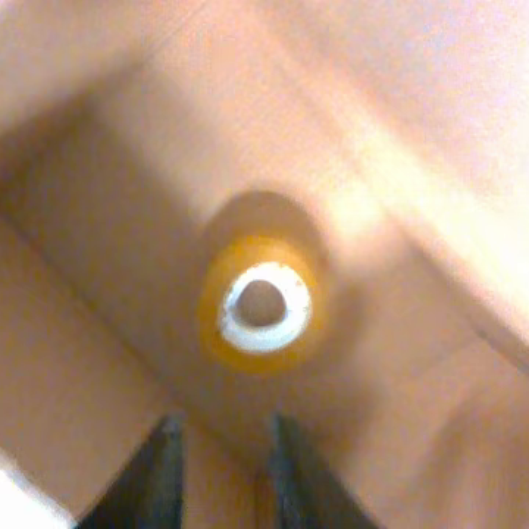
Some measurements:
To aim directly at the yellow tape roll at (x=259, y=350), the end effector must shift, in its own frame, down.
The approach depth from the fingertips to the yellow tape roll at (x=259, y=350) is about 11.0 cm.
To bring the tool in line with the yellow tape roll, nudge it right.
